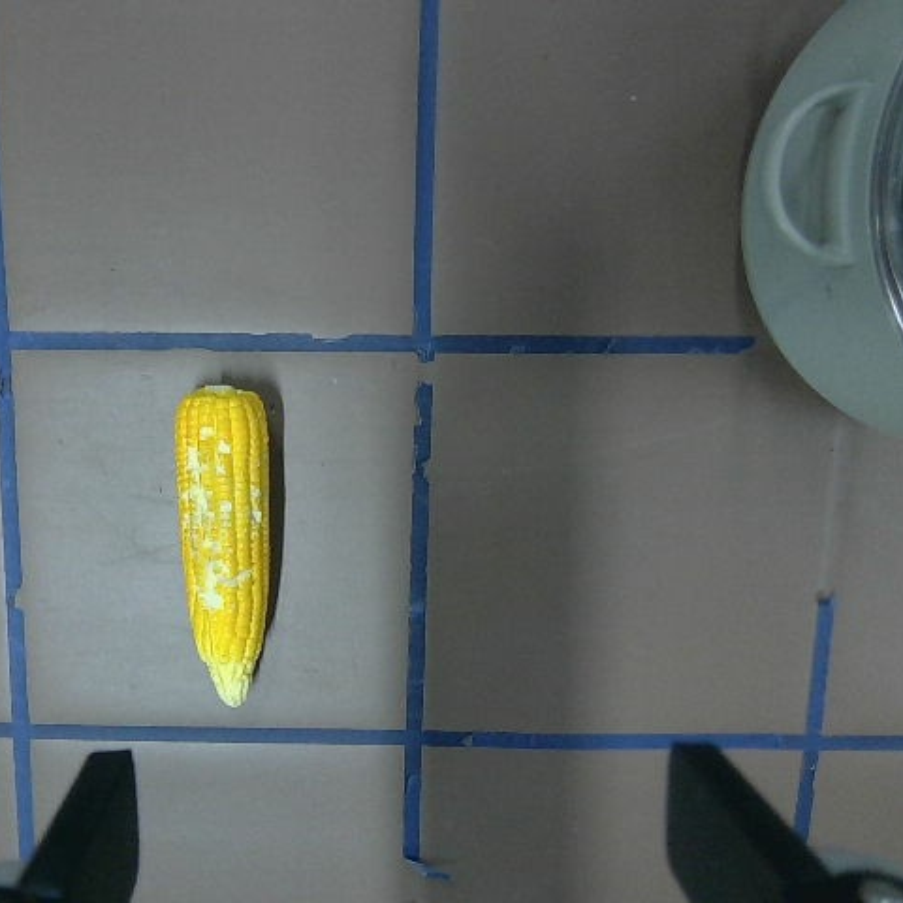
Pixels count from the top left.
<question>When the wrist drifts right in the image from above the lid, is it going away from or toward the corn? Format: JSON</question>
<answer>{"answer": "away from"}</answer>
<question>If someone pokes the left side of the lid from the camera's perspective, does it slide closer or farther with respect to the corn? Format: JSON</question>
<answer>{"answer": "farther"}</answer>
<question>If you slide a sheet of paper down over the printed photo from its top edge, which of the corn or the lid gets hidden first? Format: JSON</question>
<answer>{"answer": "the lid"}</answer>
